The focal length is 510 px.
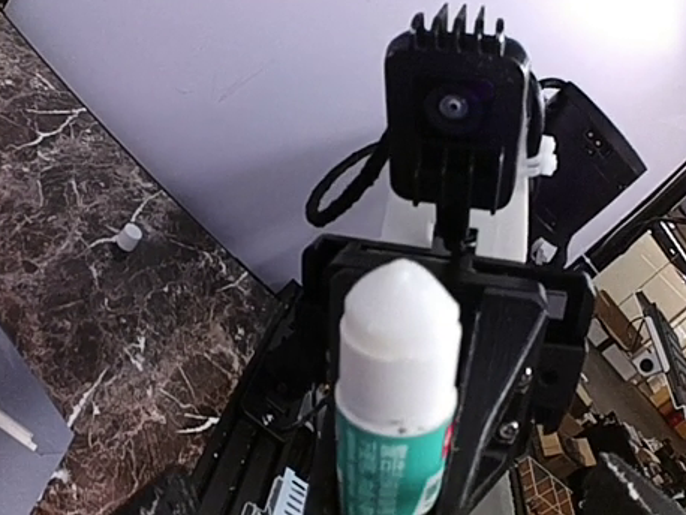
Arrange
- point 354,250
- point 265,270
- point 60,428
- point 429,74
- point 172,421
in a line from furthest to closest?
point 265,270
point 172,421
point 60,428
point 354,250
point 429,74

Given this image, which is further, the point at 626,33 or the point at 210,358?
the point at 626,33

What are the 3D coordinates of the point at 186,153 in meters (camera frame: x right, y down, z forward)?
(-0.242, -0.157, 0.756)

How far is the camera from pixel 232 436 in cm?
49.8

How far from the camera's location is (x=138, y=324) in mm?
507

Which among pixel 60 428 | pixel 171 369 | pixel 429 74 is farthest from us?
pixel 171 369

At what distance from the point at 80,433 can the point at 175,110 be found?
20.35 inches

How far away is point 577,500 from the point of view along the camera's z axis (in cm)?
280.7

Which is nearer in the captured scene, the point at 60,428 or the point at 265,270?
the point at 60,428

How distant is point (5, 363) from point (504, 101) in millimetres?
410

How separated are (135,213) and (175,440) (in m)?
0.306

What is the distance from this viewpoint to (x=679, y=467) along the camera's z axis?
296.9cm

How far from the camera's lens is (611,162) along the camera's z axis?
0.647 feet

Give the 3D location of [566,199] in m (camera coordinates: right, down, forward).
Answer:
(0.098, -0.024, 0.209)

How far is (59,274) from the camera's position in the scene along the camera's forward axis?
461 mm

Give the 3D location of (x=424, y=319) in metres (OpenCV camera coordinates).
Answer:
(0.013, 0.010, 0.084)

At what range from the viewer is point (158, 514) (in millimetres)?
82

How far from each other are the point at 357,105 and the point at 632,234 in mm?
452

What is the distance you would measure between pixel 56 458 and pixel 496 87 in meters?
0.392

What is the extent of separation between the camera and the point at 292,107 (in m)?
0.707

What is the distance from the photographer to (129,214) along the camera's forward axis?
609 millimetres

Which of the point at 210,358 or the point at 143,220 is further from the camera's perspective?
the point at 143,220

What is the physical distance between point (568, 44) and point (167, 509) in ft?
2.340
